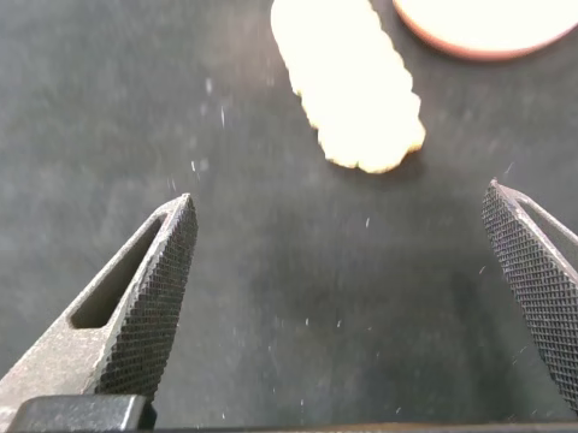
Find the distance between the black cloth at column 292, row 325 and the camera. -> Depth: 19.8 cm.
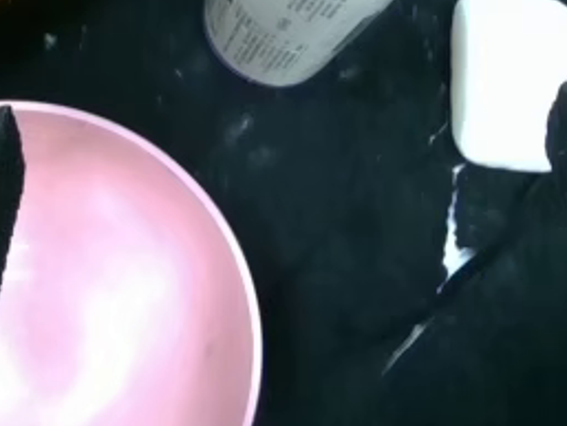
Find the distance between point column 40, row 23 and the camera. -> Depth: 29.2 cm.
